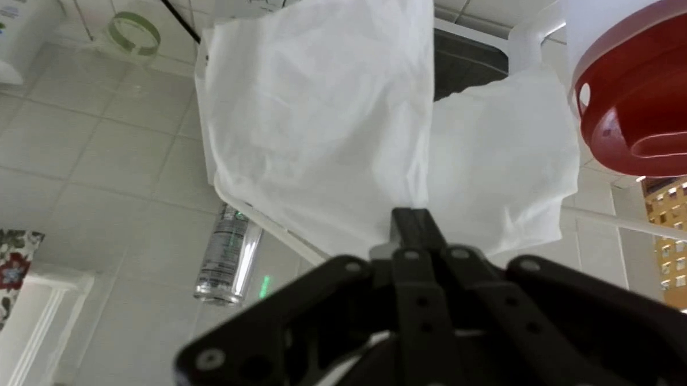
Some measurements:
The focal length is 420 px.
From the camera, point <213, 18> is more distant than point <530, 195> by 23.3 centimeters.
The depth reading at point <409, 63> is 16.4 centimeters.
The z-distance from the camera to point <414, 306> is 9.6 centimeters.
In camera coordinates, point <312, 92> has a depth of 16.7 centimeters.
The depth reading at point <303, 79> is 16.6 centimeters.
